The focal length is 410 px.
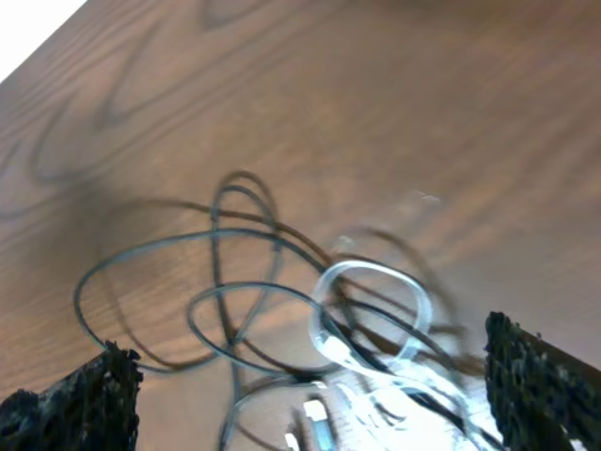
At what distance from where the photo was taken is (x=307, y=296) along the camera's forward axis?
12.72 inches

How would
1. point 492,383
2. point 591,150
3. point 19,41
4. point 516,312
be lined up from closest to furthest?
point 492,383 < point 591,150 < point 516,312 < point 19,41

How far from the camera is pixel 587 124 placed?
25.3 centimetres

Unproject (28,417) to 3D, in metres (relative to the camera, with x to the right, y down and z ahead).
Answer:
(-0.043, 0.030, 0.063)

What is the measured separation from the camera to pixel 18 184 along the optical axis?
0.420m

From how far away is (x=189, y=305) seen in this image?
360mm

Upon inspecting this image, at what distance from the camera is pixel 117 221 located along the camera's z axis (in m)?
0.380

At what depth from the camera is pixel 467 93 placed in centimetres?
27.4

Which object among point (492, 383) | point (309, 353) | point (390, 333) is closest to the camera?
point (492, 383)

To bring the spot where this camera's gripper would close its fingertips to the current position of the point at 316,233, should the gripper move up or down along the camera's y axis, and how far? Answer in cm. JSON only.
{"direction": "up", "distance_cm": 2.8}

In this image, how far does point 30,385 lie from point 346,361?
14.17 inches

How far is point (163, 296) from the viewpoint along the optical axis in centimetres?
37.0

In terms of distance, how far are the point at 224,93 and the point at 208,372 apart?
0.242 meters

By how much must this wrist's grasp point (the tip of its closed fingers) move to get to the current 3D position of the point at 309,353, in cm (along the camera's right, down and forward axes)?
(0.9, 6.9, 23.2)

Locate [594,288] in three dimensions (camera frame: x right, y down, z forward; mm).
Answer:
(187, 40, 259)

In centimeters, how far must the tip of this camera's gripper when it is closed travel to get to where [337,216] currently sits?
22.1

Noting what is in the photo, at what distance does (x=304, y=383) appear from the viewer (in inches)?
13.00

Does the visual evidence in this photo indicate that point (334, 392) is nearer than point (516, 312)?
No

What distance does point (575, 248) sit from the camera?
0.260 m

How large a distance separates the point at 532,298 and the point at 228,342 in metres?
0.237

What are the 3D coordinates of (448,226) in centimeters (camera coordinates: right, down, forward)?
(10.3, 0.0, 28.4)

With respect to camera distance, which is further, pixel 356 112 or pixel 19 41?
pixel 19 41

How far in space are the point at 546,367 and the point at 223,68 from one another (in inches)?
12.59

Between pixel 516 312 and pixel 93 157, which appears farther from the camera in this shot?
pixel 93 157

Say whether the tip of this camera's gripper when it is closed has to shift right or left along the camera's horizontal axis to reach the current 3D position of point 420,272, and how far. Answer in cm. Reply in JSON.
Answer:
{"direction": "right", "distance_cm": 8.8}

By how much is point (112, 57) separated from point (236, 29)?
129mm

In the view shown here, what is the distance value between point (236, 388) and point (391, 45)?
30.2 centimetres
